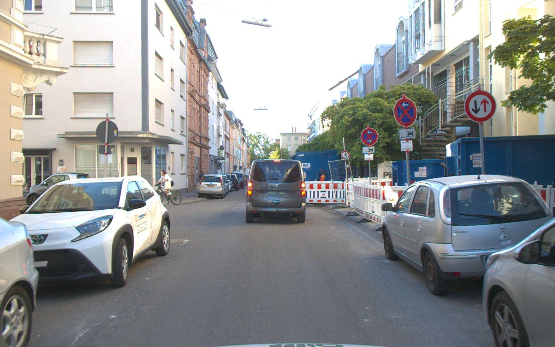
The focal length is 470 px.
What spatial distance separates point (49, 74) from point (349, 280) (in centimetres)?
1040

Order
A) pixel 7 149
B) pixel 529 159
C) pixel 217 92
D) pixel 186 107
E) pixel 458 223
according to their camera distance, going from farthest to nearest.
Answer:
pixel 217 92, pixel 186 107, pixel 7 149, pixel 529 159, pixel 458 223

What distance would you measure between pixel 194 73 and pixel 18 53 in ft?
104

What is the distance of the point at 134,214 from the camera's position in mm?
7257

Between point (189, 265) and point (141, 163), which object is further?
point (141, 163)

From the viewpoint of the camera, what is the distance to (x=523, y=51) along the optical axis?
363 inches

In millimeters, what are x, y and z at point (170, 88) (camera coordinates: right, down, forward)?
(-7581, -5307, 31787)

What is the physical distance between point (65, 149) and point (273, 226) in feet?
55.7

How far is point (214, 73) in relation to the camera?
55.1m

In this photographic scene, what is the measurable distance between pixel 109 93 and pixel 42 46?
13.4 m

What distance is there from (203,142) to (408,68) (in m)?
21.3

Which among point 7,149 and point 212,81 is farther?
point 212,81

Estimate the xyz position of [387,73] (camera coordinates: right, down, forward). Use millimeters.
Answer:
(8921, -7846, 39487)

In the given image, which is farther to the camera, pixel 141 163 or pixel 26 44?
pixel 141 163

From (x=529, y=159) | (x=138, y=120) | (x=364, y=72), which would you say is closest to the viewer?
(x=529, y=159)

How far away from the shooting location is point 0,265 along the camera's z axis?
12.3 feet

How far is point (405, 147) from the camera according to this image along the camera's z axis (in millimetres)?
21588

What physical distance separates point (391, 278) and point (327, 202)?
15.2 metres

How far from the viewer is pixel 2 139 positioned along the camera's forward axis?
11031 millimetres

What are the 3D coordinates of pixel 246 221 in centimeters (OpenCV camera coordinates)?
(-113, 154, 1483)

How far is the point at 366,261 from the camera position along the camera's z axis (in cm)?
829

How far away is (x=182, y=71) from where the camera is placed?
3640cm

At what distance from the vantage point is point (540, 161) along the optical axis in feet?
33.1
